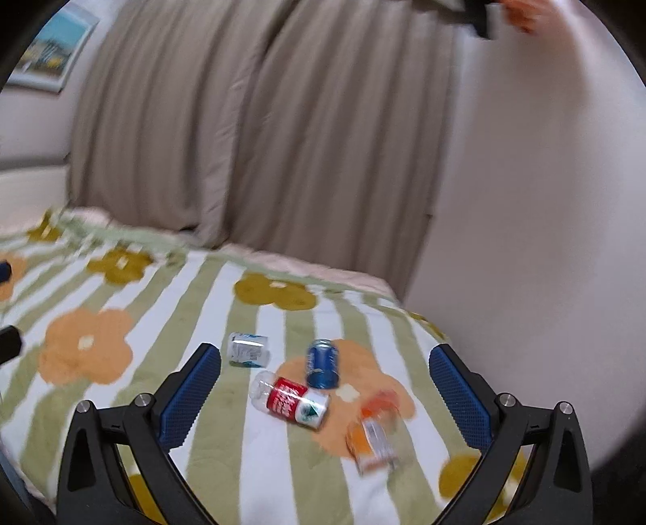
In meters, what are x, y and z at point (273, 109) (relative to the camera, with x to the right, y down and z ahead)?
(-0.231, -0.747, 0.933)

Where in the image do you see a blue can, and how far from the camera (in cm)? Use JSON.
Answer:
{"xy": [321, 364], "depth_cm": 43.9}

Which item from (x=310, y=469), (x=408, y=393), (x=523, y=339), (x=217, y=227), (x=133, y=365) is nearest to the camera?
(x=310, y=469)

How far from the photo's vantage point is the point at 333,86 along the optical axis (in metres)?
0.917

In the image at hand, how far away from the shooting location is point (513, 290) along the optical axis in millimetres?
587

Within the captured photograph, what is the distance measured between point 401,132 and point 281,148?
1.916 ft

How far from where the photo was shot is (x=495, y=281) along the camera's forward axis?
672mm

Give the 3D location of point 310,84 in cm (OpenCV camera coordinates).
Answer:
(-6.4, -87.1, 89.4)

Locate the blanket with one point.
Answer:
(119,400)

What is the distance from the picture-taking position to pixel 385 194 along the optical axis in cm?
112.8

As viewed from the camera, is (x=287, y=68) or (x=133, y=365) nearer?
(x=133, y=365)

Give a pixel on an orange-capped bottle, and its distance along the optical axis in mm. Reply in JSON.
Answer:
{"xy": [373, 437], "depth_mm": 282}

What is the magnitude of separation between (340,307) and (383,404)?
1.114 feet

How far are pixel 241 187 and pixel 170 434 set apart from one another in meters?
1.129

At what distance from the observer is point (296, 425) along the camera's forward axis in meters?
0.341

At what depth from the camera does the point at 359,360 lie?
1.699 feet

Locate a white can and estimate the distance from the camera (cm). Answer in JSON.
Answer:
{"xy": [247, 349], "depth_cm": 43.9}

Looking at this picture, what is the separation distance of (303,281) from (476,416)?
833mm

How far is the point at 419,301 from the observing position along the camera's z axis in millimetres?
1093

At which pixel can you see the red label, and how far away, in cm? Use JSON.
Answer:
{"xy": [291, 400], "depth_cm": 33.8}

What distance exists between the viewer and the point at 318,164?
1040mm

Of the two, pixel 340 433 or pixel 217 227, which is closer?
pixel 340 433
